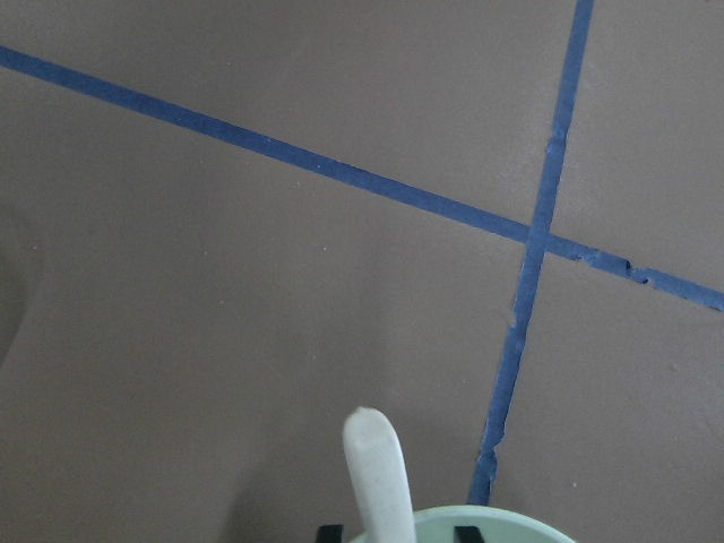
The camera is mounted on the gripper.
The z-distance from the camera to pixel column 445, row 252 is 255 millimetres.
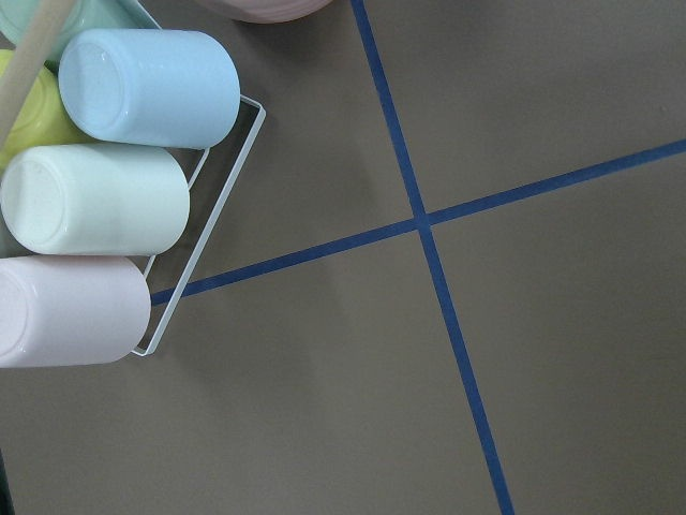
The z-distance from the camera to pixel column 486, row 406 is 394 millimetres.
